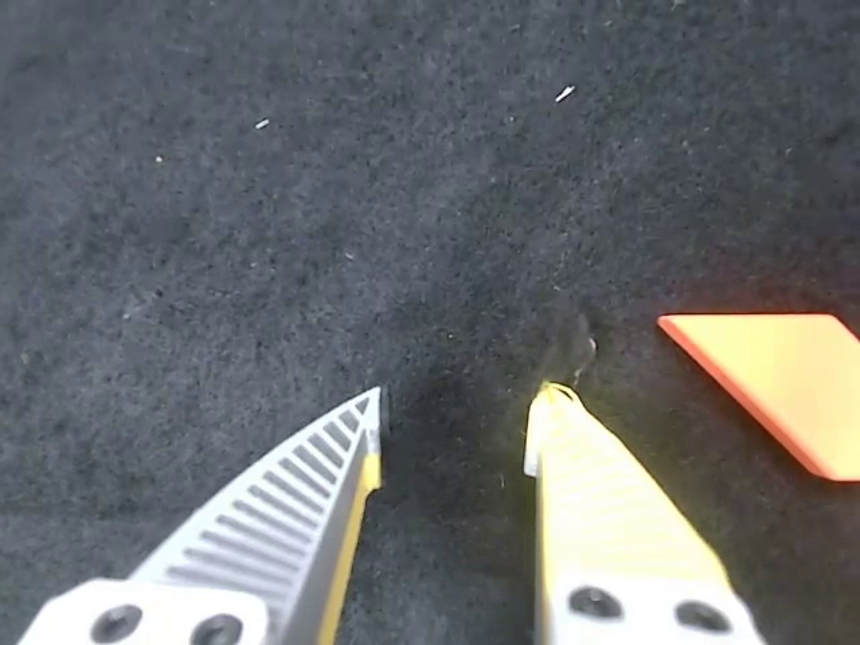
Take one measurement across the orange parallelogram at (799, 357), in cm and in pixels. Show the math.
Physical span ≈ 2.6 cm
Endpoints: (747, 412), (836, 320)
Span in the image = √((836 - 747)² + (412 - 320)²) = 128 px
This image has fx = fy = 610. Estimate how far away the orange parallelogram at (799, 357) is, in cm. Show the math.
Depth = focal length · physical span / span in the image = 610 · 2.6 / 128 = 12.4 cm
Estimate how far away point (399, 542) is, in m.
0.14
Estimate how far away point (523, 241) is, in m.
0.13
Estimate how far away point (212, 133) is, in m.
0.13
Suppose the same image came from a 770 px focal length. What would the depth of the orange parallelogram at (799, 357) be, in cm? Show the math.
Depth = focal length · physical span / span in the image = 770 · 2.6 / 128 = 15.6 cm
